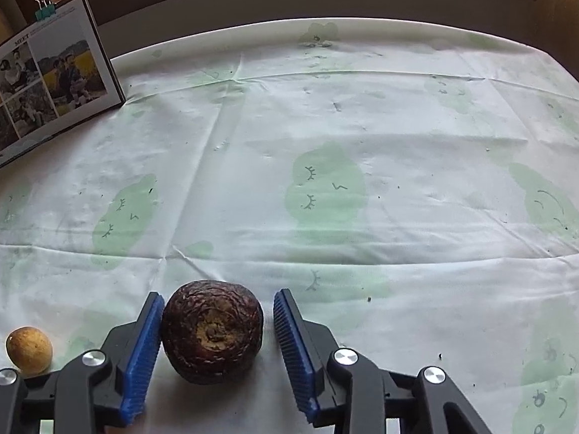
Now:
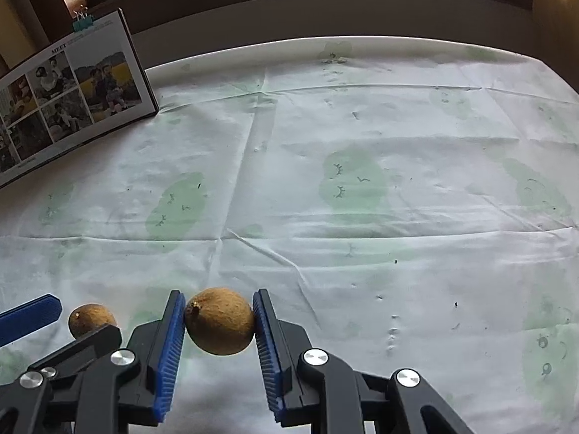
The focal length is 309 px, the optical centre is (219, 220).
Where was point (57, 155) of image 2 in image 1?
[23, 151]
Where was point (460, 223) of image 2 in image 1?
[455, 246]
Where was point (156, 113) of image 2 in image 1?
[122, 104]
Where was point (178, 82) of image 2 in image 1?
[148, 70]
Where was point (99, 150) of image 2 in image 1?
[61, 146]
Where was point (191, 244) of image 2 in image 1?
[134, 262]
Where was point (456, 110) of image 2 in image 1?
[455, 102]
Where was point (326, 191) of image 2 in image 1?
[292, 200]
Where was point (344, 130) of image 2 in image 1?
[321, 125]
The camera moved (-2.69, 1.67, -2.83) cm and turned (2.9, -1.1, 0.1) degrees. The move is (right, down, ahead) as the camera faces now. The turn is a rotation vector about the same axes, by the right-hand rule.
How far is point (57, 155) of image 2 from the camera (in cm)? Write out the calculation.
In image 1: (23, 151)
Lens distortion: too large to triangulate
Depth ≈ 36.8 cm
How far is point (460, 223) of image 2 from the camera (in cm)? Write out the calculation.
In image 1: (455, 246)
Lens distortion: too large to triangulate
Depth ≈ 14.0 cm
